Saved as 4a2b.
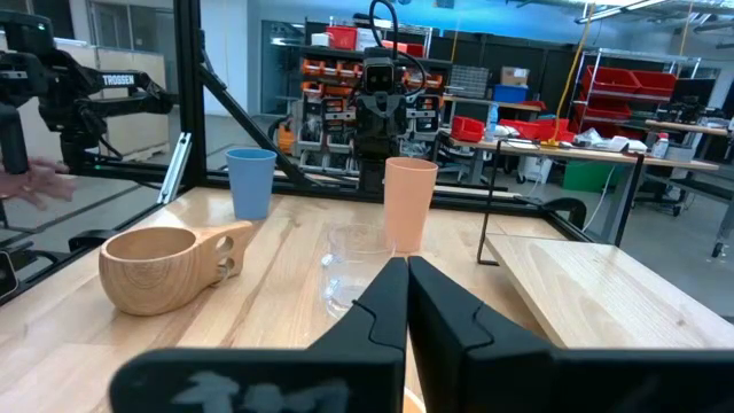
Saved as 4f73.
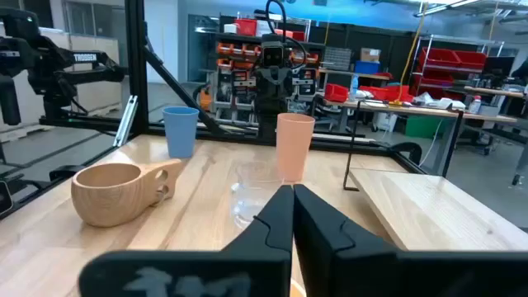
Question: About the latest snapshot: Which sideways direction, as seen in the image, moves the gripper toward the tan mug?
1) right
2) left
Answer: 2

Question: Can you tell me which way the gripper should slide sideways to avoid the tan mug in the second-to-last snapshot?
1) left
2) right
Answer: 2

